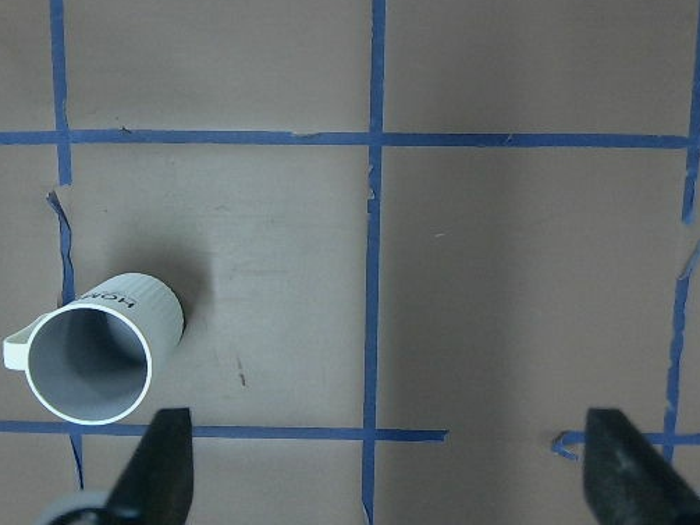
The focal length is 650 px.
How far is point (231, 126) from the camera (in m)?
0.498
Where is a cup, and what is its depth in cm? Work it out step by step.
Pixel: (89, 357)
Opposite edges: (33, 392), (182, 313)
Size in the image = sqrt((182 - 33)^2 + (392 - 313)^2) = 169 px
Real size: about 11.6 cm
Depth = focal length * real size / size in the image = 650 * 11.6 / 169 = 44.6 cm
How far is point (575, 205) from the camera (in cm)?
49.8
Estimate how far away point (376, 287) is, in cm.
51.1
